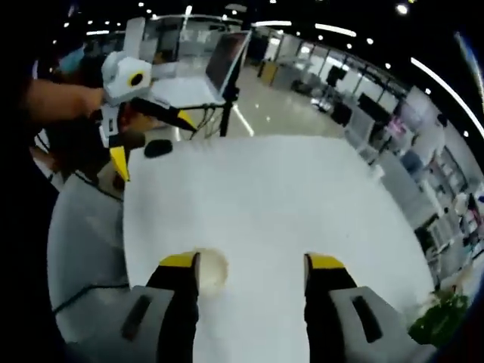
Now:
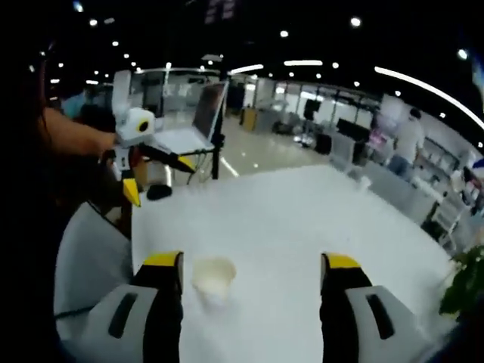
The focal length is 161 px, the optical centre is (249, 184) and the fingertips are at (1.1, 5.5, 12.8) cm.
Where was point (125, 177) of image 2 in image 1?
[112, 144]
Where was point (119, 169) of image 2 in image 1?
[106, 134]
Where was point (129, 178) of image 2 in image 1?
[116, 146]
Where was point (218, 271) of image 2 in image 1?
[211, 262]
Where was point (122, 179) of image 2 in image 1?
[109, 147]
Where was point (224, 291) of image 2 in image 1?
[218, 281]
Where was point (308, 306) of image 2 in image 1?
[297, 303]
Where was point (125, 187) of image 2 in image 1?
[111, 158]
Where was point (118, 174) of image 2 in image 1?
[105, 140]
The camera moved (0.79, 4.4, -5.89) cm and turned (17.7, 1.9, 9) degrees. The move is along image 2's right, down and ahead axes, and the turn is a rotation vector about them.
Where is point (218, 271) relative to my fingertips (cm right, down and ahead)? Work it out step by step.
Match in image 1: (211, 262)
Lens distortion: large, but it mostly cancels out here
With the camera's turn undone = (211, 262) rotated by (-17.7, -1.9, -9) degrees = (216, 346)
Disparity in y = 346 - 271 = 75 px
Pixels from centre = 346 - 184 = 162 px
Depth = (focal length * move down - pixels from centre * move ahead) / disparity = (161 * 4.4 - 162 * (-5.89)) / 75 = (708.4 - (-954.18)) / 75 = 1662.58 / 75 = 22.2 cm
Right of the camera ≈ -4.8 cm
Down from the camera ≈ 13.8 cm
From the fingertips = (right, down, depth) - fingertips = (-4.8, 13.8, 22.2) - (1.1, 5.5, 12.8) = (-5.9, 8.3, 9.4) cm
Would the fingertips close on that exact spot? no
